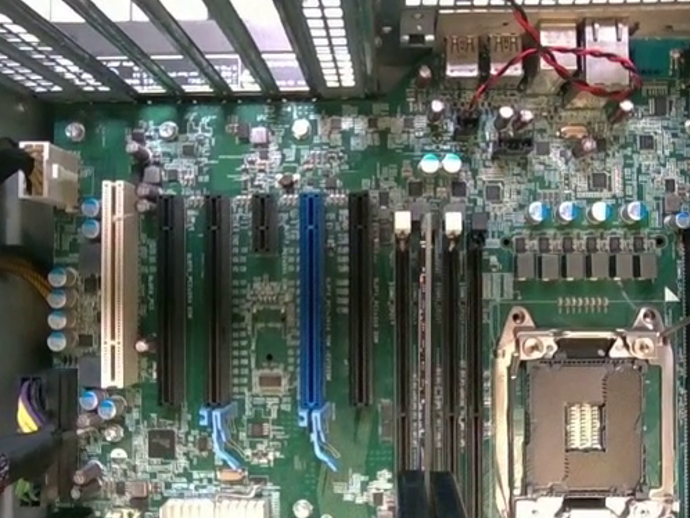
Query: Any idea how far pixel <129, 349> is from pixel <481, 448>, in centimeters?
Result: About 15.5 centimeters, straight-line.
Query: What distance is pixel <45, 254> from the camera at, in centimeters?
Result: Somewhere near 24.7 centimeters.
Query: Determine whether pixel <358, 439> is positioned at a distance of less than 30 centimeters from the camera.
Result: yes
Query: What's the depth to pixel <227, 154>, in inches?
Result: Maybe 9.7 inches.
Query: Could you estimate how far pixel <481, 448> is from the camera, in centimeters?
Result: About 22.7 centimeters.
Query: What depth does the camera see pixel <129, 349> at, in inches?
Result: Depth: 9.2 inches.
